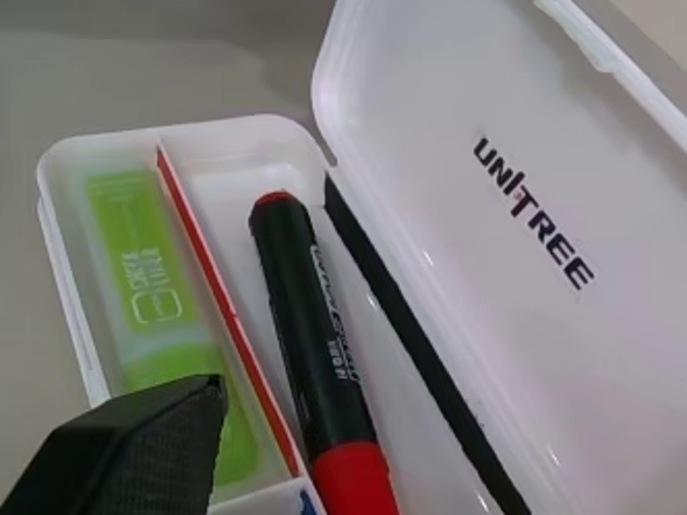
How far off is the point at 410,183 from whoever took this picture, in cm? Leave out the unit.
25.0
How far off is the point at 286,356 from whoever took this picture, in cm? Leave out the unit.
22.5
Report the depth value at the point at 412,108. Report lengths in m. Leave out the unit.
0.251
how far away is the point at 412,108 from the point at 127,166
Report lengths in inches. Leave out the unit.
3.5
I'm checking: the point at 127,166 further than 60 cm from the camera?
nope
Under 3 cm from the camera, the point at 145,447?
nope
